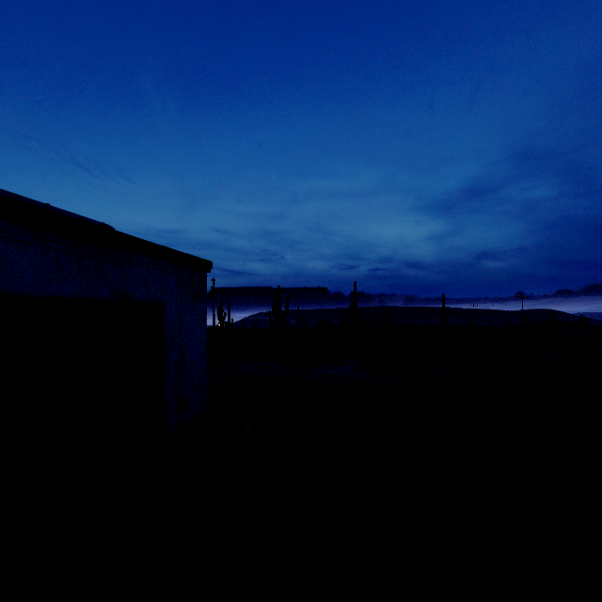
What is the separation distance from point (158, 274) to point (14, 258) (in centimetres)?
221

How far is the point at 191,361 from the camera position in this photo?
630 centimetres

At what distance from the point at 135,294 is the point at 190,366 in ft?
6.61

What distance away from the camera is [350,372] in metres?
18.8

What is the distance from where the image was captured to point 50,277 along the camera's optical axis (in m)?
3.67

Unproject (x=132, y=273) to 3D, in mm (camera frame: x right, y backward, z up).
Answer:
(-2739, -4883, 450)

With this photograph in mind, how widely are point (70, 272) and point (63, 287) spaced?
219 mm

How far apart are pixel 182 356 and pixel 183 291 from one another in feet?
4.35

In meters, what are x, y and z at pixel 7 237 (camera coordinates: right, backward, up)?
(-3.17, -3.25, 0.69)

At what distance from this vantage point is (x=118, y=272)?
4.62 metres

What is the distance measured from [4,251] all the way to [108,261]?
1281 mm

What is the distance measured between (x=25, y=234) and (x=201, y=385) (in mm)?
4241

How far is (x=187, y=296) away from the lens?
6258mm

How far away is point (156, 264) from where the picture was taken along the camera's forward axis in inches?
213

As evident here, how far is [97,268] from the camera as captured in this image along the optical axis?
429 centimetres

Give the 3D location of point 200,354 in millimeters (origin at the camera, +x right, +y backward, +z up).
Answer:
(-2209, -6637, -1172)

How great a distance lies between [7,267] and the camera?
325 cm

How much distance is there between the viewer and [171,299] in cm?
578
